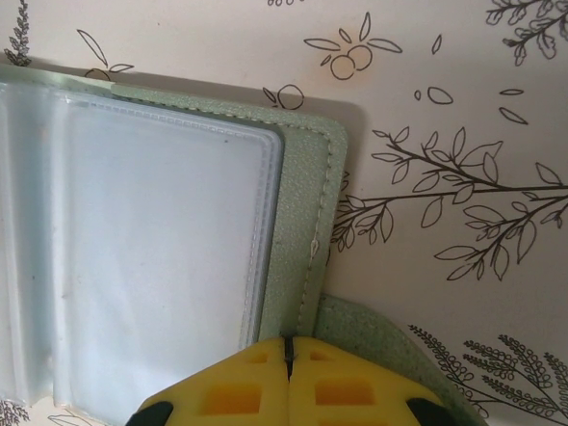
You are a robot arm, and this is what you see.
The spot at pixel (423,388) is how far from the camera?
2.6 in or so.
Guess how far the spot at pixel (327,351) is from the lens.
The spot at pixel (327,351) sits about 3.2 in away.
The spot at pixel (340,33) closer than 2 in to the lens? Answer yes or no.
no
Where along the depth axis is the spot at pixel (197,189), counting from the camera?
3.5 in.
